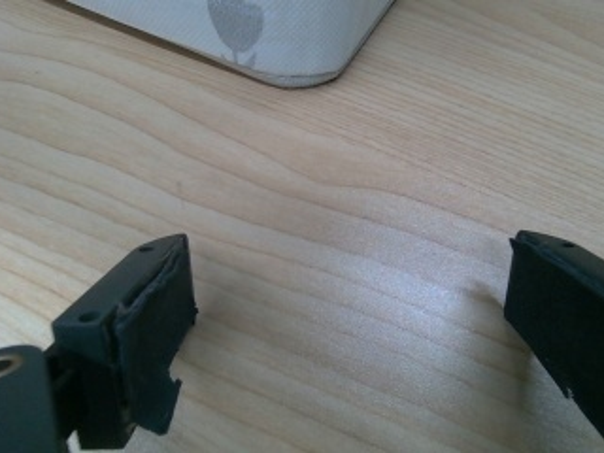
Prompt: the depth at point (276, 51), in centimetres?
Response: It's 12.6 centimetres away.

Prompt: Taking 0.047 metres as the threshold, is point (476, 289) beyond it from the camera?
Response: yep

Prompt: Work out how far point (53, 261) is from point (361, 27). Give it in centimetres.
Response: It's about 11.6 centimetres.

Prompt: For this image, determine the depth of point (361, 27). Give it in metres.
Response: 0.133 metres, roughly.

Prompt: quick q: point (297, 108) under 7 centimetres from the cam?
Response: nope

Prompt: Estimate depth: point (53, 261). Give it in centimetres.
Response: Close to 11.2 centimetres.

